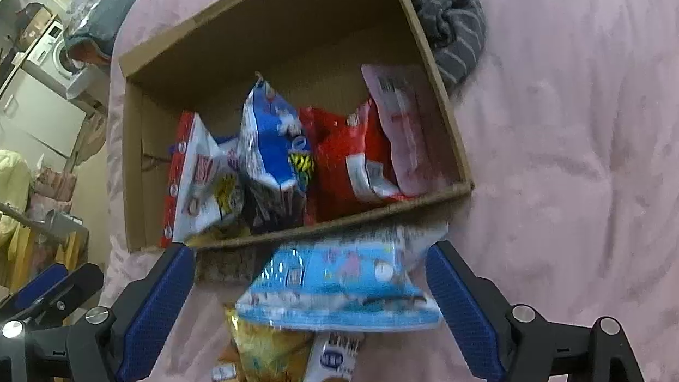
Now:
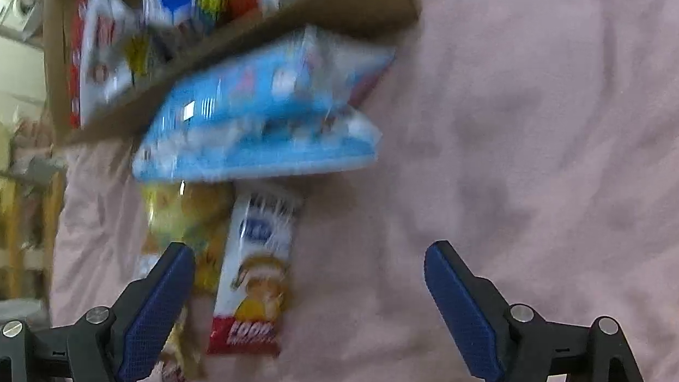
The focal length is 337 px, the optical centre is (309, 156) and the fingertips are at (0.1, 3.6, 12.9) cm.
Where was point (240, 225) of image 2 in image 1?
[320, 355]
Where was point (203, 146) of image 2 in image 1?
[312, 306]
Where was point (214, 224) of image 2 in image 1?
[295, 350]
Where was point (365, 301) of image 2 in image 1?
out of view
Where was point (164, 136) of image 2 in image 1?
[273, 290]
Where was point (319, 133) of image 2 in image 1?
[404, 307]
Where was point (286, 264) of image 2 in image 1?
out of view
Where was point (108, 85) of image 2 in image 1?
[198, 217]
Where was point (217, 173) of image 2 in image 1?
[321, 325]
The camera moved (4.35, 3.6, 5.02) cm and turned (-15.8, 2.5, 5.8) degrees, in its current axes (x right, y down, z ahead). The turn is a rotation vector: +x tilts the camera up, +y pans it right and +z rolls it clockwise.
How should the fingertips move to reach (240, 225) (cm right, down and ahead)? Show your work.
Same point in image 1: (320, 355)
Lens distortion: too large to triangulate
Depth by eye ≈ 16.6 cm
Right of the camera = (x − centre x) × depth / focal length = (240 − 309) × 16.6 / 337 = -3.4 cm
Down from the camera = (y − centre y) × depth / focal length = (225 − 156) × 16.6 / 337 = 3.4 cm
From the fingertips = (right, down, depth) − fingertips = (-3.4, 3.4, 16.6) − (0.1, 3.6, 12.9) = (-3.5, -0.2, 3.7) cm
Between the fingers? no
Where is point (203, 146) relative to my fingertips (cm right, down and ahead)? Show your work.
Same point in image 1: (312, 306)
Lens distortion: small
With the camera's turn undone = (312, 306) rotated by (15.8, -2.5, -5.8) degrees = (307, 204)
Parallax in x = 307 − 203 = 104 px
Pixels from centre = 307 − 309 = -2 px
Depth = (focal length × move right − pixels from centre × move ahead) / parallax = (337 × 4.35 − (-2) × 5.02) / 104 = (1465.95 − (-10.04)) / 104 = 1475.99 / 104 = 14.2 cm
Right of the camera = (x − centre x) × depth / focal length = (203 − 309) × 14.2 / 337 = -4.5 cm
Down from the camera = (y − centre y) × depth / focal length = (146 − 156) × 14.2 / 337 = -0.4 cm
From the fingertips = (right, down, depth) − fingertips = (-4.5, -0.4, 14.2) − (0.1, 3.6, 12.9) = (-4.6, -4.0, 1.3) cm
Between the fingers? no
